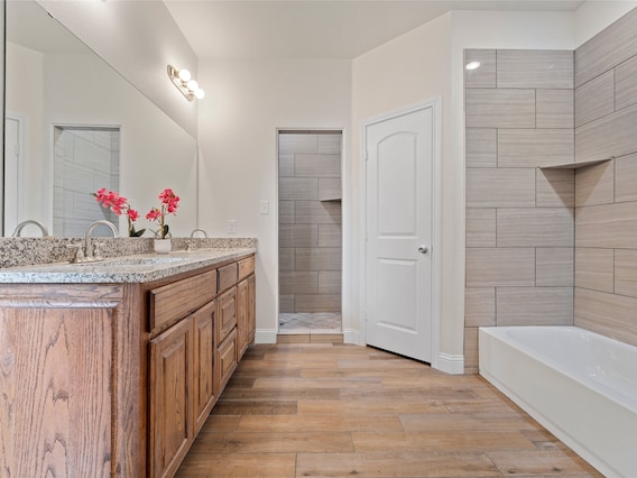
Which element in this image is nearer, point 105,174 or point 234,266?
point 105,174

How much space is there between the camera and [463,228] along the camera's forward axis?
2.40 m

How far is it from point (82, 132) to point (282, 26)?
1.71m

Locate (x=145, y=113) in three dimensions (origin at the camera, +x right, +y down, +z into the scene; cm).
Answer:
(-106, -76, 210)

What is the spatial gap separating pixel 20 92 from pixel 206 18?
1674 mm

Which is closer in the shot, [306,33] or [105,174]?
[105,174]

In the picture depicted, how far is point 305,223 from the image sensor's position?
4.07 meters

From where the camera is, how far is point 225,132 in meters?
3.03

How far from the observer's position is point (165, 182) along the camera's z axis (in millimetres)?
2361

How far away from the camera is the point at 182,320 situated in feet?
4.23

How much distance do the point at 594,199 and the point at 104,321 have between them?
2.74m

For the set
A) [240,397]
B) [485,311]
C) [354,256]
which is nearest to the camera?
[240,397]

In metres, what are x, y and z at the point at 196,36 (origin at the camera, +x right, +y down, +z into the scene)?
(-0.95, -1.57, 2.68)

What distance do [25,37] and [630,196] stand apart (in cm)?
295

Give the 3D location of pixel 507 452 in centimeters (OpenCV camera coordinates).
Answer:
(83, 94, 153)

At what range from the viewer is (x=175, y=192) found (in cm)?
252

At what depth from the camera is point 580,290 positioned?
2.39 metres

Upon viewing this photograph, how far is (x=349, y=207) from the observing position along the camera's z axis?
9.91 ft

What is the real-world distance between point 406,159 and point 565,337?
5.31 ft

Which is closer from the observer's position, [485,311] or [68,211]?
[68,211]

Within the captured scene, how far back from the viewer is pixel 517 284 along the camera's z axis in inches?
95.3

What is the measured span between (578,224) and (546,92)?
0.94 metres

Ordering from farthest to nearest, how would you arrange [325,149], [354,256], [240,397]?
[325,149]
[354,256]
[240,397]
